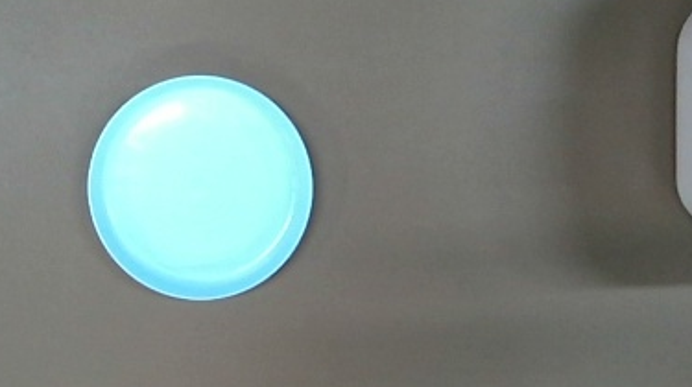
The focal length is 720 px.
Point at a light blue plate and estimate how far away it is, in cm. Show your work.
Location: (200, 177)
Edges: (89, 187), (312, 187)
Size in the image = 312 - 89 = 223 px
Physical size ≈ 18.6 cm
Distance = focal length * physical size / size in the image = 720 * 18.6 / 223 = 60.1 cm
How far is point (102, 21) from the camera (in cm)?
59.6
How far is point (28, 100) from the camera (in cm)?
60.3
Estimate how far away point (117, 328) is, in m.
0.622
